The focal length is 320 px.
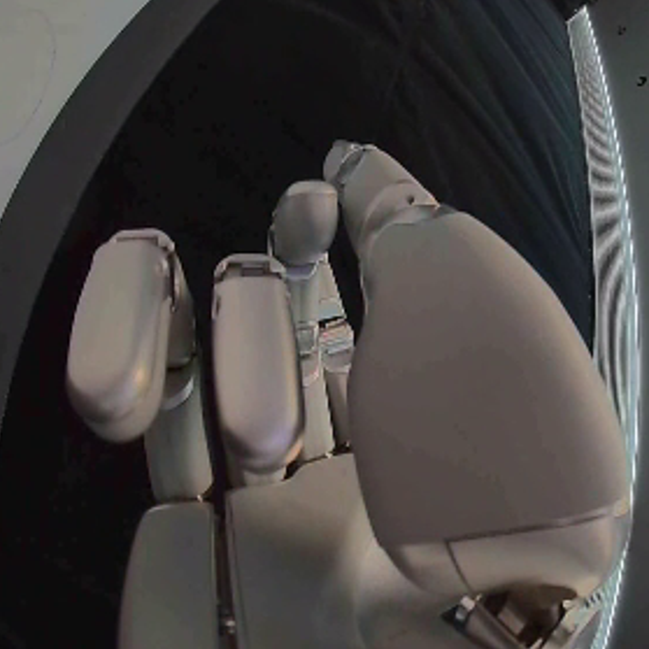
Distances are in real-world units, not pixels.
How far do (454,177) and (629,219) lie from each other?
1.31m

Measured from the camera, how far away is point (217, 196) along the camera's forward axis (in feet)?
1.90

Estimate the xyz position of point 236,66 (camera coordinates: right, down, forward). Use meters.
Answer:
(-0.216, -0.445, 0.590)

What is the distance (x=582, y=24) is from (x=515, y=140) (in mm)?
2240

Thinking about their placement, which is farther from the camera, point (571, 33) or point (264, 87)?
point (571, 33)

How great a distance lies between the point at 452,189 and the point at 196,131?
2.283 feet

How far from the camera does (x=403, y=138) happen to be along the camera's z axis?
763 millimetres

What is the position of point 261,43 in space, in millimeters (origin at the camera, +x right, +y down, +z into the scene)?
(-171, -518, 613)

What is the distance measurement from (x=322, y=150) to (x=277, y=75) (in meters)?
0.18

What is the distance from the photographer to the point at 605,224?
3.971ft

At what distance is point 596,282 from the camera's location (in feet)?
3.90

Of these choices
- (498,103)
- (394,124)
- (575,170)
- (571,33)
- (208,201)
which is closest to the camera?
(208,201)

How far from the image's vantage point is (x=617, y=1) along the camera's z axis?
4.017 feet

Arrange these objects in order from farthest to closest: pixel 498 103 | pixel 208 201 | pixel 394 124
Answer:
1. pixel 498 103
2. pixel 394 124
3. pixel 208 201

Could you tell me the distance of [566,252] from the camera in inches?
43.54

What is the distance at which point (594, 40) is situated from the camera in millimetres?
1473

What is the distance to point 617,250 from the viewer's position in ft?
3.76

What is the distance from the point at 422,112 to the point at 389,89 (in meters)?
0.12

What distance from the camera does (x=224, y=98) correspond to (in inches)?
22.88

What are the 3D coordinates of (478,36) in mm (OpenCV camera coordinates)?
(610, -959, 955)

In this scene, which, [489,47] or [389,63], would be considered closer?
[389,63]

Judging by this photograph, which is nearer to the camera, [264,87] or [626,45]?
[264,87]

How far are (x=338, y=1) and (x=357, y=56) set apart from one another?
16.6 centimetres
